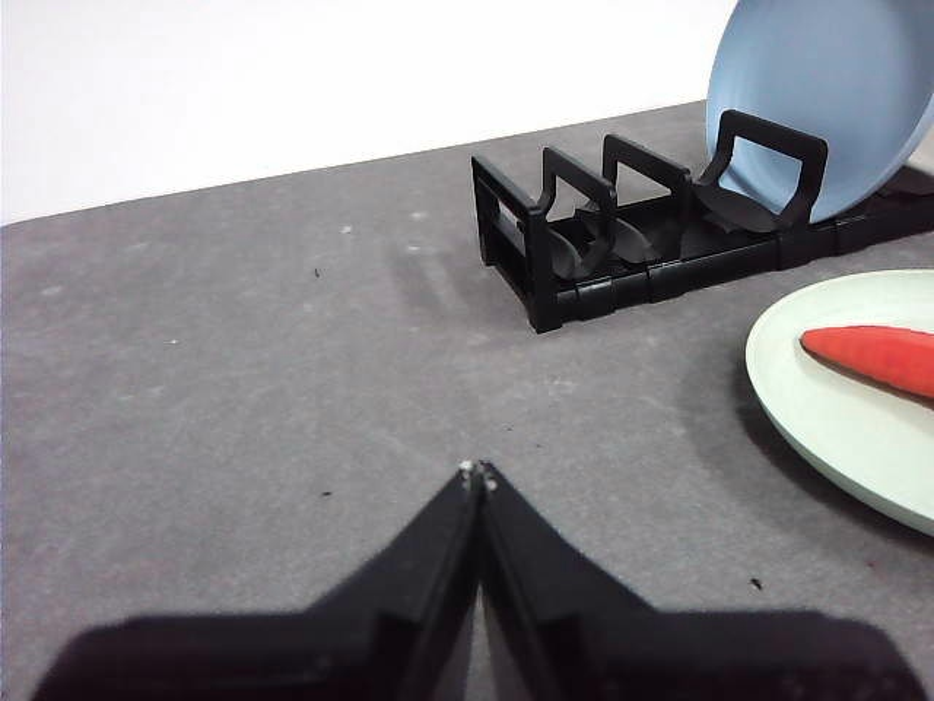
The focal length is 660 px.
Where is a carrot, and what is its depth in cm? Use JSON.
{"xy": [893, 357], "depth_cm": 30.8}
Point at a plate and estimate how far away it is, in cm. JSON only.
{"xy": [864, 434], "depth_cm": 29.4}
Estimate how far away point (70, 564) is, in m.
0.281
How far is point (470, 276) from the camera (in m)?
0.471
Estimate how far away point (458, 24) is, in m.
0.704
